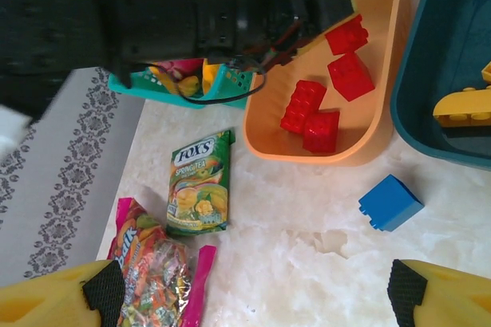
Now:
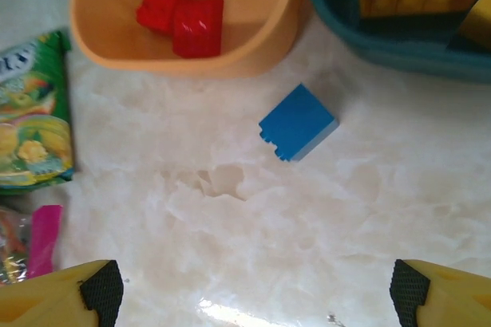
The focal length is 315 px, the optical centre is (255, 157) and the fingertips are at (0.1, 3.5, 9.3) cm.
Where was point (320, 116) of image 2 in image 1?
[404, 198]
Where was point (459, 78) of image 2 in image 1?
out of view
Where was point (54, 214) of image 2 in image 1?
[212, 252]
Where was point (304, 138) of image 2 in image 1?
[392, 213]
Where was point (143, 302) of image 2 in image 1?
out of view
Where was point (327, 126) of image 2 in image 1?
[411, 205]
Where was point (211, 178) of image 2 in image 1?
[322, 238]
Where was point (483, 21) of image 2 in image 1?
out of view
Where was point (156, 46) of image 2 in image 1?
[291, 143]
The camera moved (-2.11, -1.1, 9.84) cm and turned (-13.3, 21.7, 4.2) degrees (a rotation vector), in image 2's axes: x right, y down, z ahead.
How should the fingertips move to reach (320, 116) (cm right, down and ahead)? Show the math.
In image 1: (404, 198)
Lens distortion: small
Without the rotation = (404, 198) rotated by (13.3, -21.7, -4.2) degrees = (274, 118)
Parallax in x = 274 - 320 = -46 px
Pixels from centre = 274 - 255 = 19 px
Depth = (focal length × move right - pixels from centre × move ahead) / parallax = (315 × (-2.11) - 19 × 9.84) / (-46) = (-664.65 - 186.96) / (-46) = -851.61 / (-46) = 18.5 cm
Right of the camera = (x - centre x) × depth / focal length = (320 - 255) × 18.5 / 315 = 3.8 cm
Down from the camera = (y - centre y) × depth / focal length = (116 - 157) × 18.5 / 315 = -2.4 cm
Offset = (right, down, depth) - fingertips = (3.8, -2.4, 18.5) - (0.1, 3.5, 9.3) = (3.7, -5.9, 9.2) cm
Between the fingers? no
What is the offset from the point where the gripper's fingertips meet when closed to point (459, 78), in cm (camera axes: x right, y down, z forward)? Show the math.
In image 1: out of view, so can't triangulate
Depth by eye ≈ 18.6 cm
Right of the camera ≈ 12.2 cm
Down from the camera ≈ -4.7 cm
Offset = (right, down, depth) - fingertips = (12.2, -4.7, 18.6) - (0.1, 3.5, 9.3) = (12.1, -8.2, 9.3) cm
Between the fingers? no
